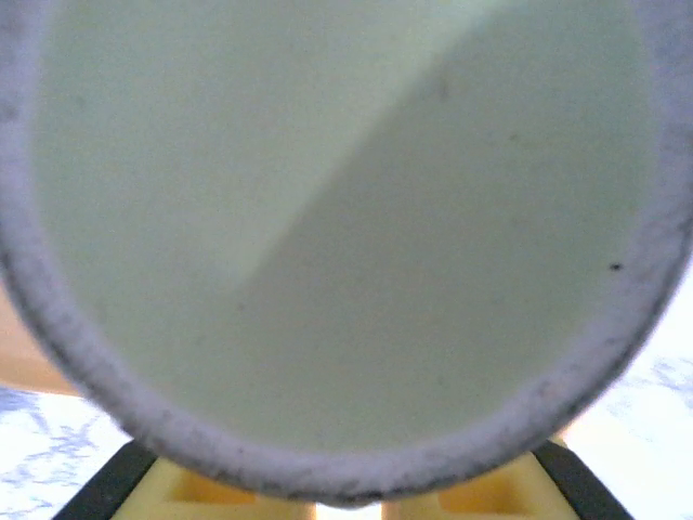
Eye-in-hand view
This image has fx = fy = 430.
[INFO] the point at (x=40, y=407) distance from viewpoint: 21 centimetres
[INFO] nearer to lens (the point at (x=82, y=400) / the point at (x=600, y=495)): the point at (x=600, y=495)
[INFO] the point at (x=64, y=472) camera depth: 22 centimetres
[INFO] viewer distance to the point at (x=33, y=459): 21 centimetres
